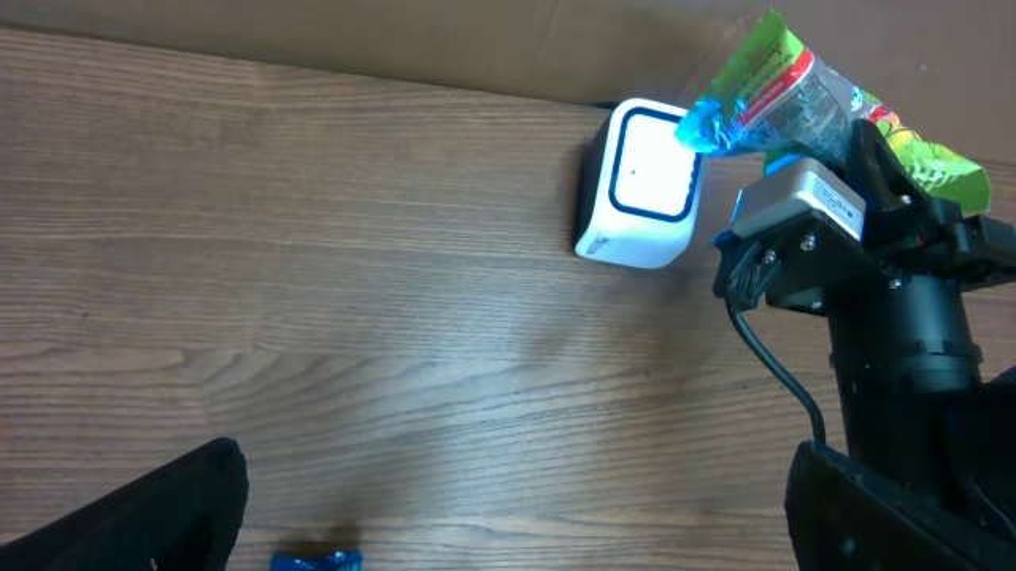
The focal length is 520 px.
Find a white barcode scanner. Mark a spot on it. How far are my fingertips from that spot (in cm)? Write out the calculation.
Where the fingertips would meet: pixel (505, 469), depth ≈ 9.5 cm
White barcode scanner: pixel (640, 168), depth ≈ 41.6 cm
Forward = object depth - fingertip depth = 41.6 - 9.5 = 32.1 cm
Right of the fingertips ≈ 10.6 cm
Down from the fingertips ≈ -12.9 cm
Total distance = √(forward² + right² + down²) = √(32.1² + 10.6² + (-12.9)²) = 36.2 cm
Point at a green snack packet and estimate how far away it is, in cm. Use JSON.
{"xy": [778, 108], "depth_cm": 28.4}
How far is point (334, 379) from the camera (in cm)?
40.0
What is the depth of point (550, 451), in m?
0.422
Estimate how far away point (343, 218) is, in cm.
43.2
